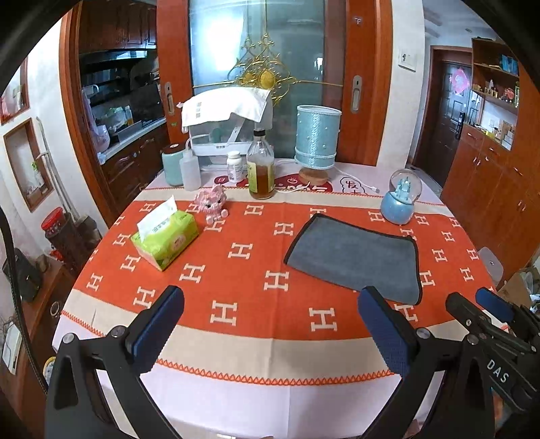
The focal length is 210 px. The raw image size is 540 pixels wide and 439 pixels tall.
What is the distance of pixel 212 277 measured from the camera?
0.398m

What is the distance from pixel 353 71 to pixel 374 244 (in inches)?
25.92

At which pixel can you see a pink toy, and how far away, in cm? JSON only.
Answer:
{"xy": [213, 203], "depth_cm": 50.0}

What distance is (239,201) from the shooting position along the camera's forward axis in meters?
0.595

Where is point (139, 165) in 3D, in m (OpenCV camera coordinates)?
(-1.128, -0.548, 1.507)

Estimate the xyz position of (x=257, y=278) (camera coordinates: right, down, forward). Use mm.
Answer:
(-22, 97, 397)

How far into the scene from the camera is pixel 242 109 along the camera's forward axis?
56.2cm

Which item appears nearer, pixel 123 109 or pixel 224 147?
pixel 224 147

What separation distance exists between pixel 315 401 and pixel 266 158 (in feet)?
1.766

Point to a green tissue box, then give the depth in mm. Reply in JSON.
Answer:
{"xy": [165, 236], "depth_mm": 395}

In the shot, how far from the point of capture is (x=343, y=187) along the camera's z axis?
0.658m

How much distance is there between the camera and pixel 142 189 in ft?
5.180

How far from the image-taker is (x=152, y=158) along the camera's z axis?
1664 mm

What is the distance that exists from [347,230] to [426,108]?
10.763ft

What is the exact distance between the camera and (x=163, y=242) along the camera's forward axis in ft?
1.272

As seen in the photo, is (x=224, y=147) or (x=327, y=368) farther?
(x=224, y=147)

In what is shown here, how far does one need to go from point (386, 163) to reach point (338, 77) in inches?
17.16

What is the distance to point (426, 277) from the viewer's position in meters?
0.373

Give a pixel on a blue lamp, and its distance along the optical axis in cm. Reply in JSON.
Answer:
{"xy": [317, 142], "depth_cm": 56.1}

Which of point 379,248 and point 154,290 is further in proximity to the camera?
point 379,248

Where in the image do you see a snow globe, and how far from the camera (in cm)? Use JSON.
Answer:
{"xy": [401, 199], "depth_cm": 47.3}

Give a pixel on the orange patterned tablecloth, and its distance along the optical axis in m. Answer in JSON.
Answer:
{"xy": [243, 270], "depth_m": 0.411}
